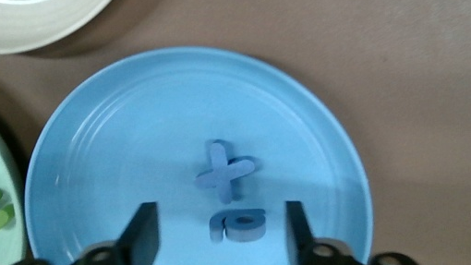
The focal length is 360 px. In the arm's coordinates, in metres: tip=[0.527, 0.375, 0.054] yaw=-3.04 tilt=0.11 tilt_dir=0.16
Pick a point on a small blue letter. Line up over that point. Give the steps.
Small blue letter: pixel (238, 224)
Where the gripper would land: (234, 178)
Error right in the picture ~ 0.002 m
Error up in the picture ~ -0.026 m
Picture right, in the arm's axes = (cos(yaw), sin(yaw)) = (cos(-3.04), sin(-3.04)) = (-0.995, -0.101)
Picture up, in the arm's axes = (-sin(yaw), cos(yaw)) = (0.101, -0.995)
Move = error right * picture right + error up * picture up = 0.002 * (-0.995, -0.101) + (-0.026) * (0.101, -0.995) = (-0.005, 0.026) m
New position = tip + move = (0.527, 0.375) + (-0.005, 0.026) = (0.522, 0.401) m
Length of the move = sqrt((-0.005)**2 + 0.026**2) = 0.026 m
Lined up already (within 0.02 m)? 0.026 >= 0.02, so no
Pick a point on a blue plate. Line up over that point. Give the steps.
Blue plate: pixel (124, 139)
Where the gripper would land: (234, 178)
Error right in the picture ~ -0.068 m
Error up in the picture ~ 0.021 m
Picture right, in the arm's axes = (cos(yaw), sin(yaw)) = (cos(-3.04), sin(-3.04)) = (-0.995, -0.101)
Picture up, in the arm's axes = (-sin(yaw), cos(yaw)) = (0.101, -0.995)
Move = error right * picture right + error up * picture up = -0.068 * (-0.995, -0.101) + 0.021 * (0.101, -0.995) = (0.070, -0.014) m
New position = tip + move = (0.527, 0.375) + (0.070, -0.014) = (0.597, 0.361) m
Length of the move = sqrt(0.070**2 + (-0.014)**2) = 0.071 m
Lined up already (within 0.02 m)? 0.071 >= 0.02, so no
